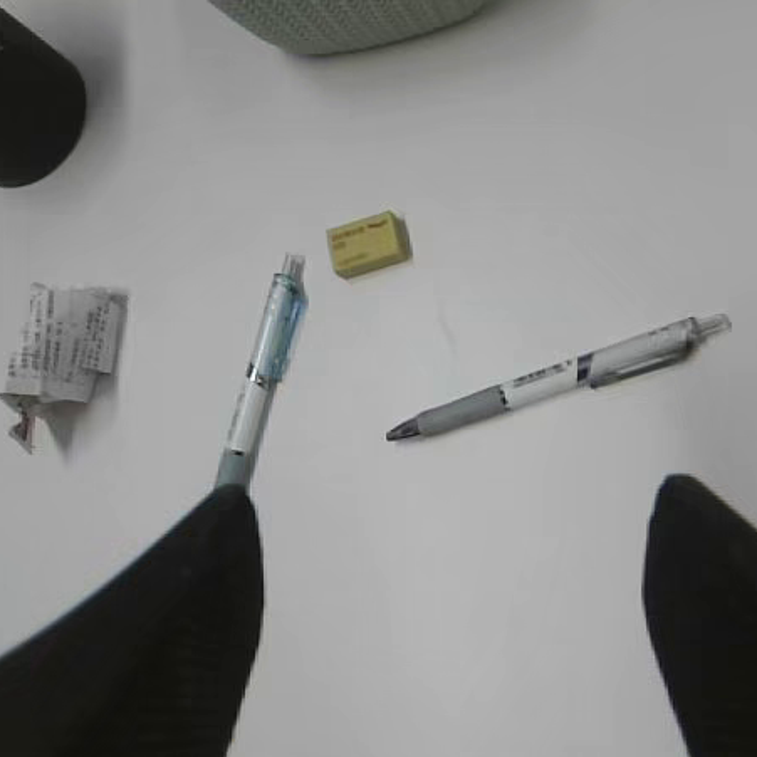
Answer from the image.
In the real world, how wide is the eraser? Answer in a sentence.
My estimate is 2.2 centimetres.
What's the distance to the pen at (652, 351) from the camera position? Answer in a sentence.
The camera is 32.7 centimetres from the pen at (652, 351).
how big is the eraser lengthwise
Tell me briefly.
3.5 centimetres.
